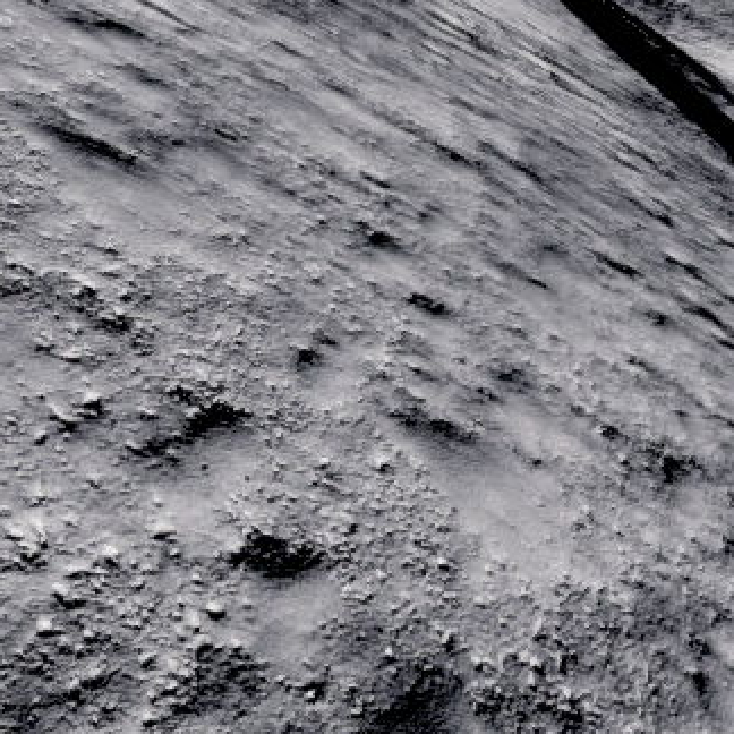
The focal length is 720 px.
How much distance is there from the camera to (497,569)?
19.2 feet

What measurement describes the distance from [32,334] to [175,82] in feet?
15.7

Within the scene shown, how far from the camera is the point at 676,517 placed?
815 cm

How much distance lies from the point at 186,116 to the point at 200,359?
12.2 feet

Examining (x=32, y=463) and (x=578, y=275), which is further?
(x=578, y=275)

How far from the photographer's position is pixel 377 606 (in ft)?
16.0

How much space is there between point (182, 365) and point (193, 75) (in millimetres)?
4935

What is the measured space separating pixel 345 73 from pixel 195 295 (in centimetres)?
775

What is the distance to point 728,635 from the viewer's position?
7.29 metres

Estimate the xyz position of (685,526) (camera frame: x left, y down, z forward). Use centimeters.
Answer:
(-318, 159, 814)

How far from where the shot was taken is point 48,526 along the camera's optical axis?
3.75 meters

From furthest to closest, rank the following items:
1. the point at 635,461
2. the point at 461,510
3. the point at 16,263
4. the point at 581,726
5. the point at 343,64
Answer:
the point at 343,64, the point at 635,461, the point at 461,510, the point at 581,726, the point at 16,263

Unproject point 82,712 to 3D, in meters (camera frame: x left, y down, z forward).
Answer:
(1.32, 1.57, 3.31)

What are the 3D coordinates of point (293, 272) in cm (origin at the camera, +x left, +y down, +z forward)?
(74, -93, 695)

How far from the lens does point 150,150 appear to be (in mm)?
6872

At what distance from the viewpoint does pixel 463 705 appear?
191 inches

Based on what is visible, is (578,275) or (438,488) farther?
(578,275)

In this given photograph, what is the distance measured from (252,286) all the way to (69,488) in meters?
2.85

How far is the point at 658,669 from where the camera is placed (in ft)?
20.8

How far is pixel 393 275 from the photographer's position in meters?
8.09

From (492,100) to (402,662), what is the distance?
13667mm

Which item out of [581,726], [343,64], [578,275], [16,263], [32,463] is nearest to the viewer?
[32,463]

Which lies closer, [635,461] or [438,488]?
[438,488]
